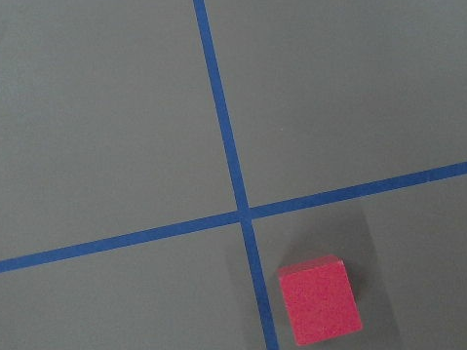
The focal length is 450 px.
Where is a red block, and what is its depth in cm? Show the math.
Location: (316, 291)
Edge pixels: (287, 308), (351, 290)
Size in pixels = sqrt((351 - 287)**2 + (308 - 290)**2) = 66 px
Physical size ~ 4.8 cm
Distance = focal length * physical size / size in pixels = 450 * 4.8 / 66 = 32.7 cm
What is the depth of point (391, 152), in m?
0.396
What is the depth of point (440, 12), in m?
0.413
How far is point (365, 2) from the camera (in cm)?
42.1
